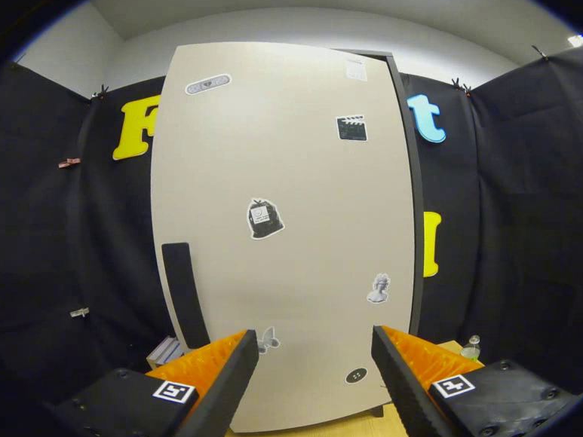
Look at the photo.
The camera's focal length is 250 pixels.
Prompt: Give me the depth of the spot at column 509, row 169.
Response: 26.0 in

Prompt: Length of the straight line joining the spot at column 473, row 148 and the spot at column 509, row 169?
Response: 8.3 in

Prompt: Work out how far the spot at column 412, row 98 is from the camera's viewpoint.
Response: 32.5 in

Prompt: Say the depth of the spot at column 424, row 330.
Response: 33.0 in

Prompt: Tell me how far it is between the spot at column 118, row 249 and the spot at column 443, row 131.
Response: 55.0 in

